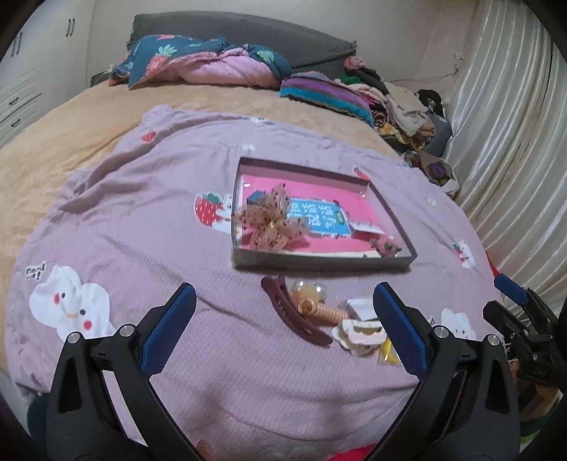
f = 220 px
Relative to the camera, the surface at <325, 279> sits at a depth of 0.292 meters.
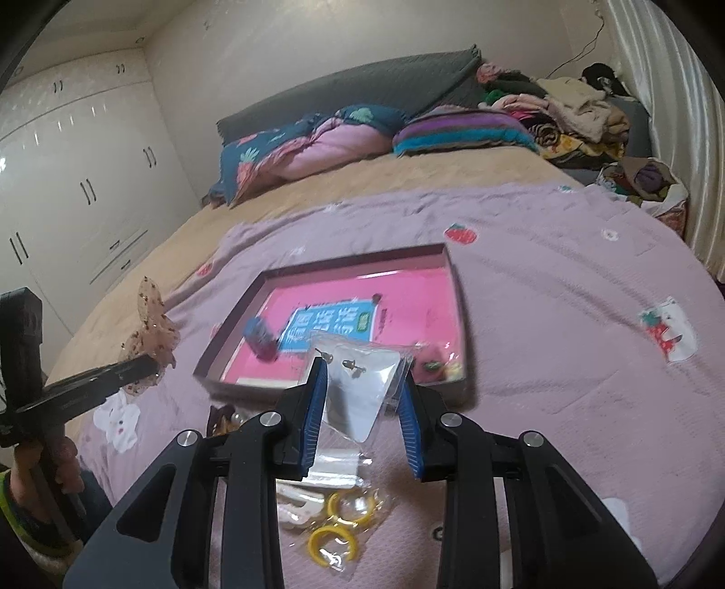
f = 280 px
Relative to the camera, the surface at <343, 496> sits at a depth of 0.175 meters.
